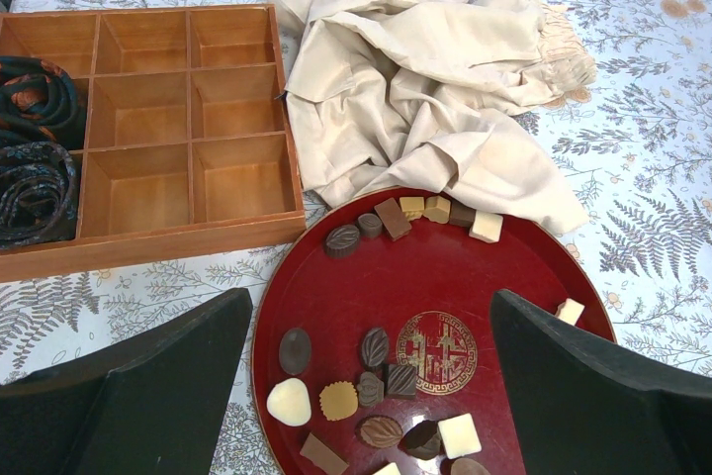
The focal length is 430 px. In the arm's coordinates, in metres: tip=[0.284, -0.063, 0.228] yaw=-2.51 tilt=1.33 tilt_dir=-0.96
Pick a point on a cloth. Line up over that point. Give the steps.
Cloth: at (27, 99)
Going straight down, the gripper lands at: (349, 380)
Error right in the image ≈ -0.269 m
Error up in the image ≈ 0.203 m
Image right, in the arm's axes = (cos(yaw), sin(yaw)) = (cos(-2.51), sin(-2.51)) = (-0.807, -0.590)
Image up, in the arm's axes = (-sin(yaw), cos(yaw)) = (0.590, -0.807)
Move = error right × image right + error up × image up = -0.269 × (-0.807, -0.590) + 0.203 × (0.590, -0.807) = (0.337, -0.005) m
Goal = tip + move = (0.284, -0.063) + (0.337, -0.005) = (0.621, -0.068) m
Distance to move = √(0.337² + (-0.005)²) = 0.337 m
Lined up before the move (within 0.02 m)? 0.337 ≥ 0.02, so no
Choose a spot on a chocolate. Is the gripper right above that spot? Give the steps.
Chocolate: at (295, 348)
Going straight down, the gripper lands at: (349, 380)
Error right in the image ≈ -0.043 m
Error up in the image ≈ 0.023 m
Image right, in the arm's axes = (cos(yaw), sin(yaw)) = (cos(-2.51), sin(-2.51)) = (-0.807, -0.590)
Image up, in the arm's axes = (-sin(yaw), cos(yaw)) = (0.590, -0.807)
Move = error right × image right + error up × image up = -0.043 × (-0.807, -0.590) + 0.023 × (0.590, -0.807) = (0.048, 0.007) m
Goal = tip + move = (0.284, -0.063) + (0.048, 0.007) = (0.332, -0.056) m
Distance to move = √(0.048² + 0.007²) = 0.049 m
Lined up (within 0.02 m)? 0.049 ≥ 0.02, so no
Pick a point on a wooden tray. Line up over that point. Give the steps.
Wooden tray: at (187, 157)
Going straight down, the gripper lands at: (349, 380)
Error right in the image ≈ -0.154 m
Error up in the image ≈ 0.189 m
Image right, in the arm's axes = (cos(yaw), sin(yaw)) = (cos(-2.51), sin(-2.51)) = (-0.807, -0.590)
Image up, in the arm's axes = (-sin(yaw), cos(yaw)) = (0.590, -0.807)
Move = error right × image right + error up × image up = -0.154 × (-0.807, -0.590) + 0.189 × (0.590, -0.807) = (0.236, -0.062) m
Goal = tip + move = (0.284, -0.063) + (0.236, -0.062) = (0.520, -0.125) m
Distance to move = √(0.236² + (-0.062)²) = 0.244 m
Lined up before the move (within 0.02 m)? 0.244 ≥ 0.02, so no
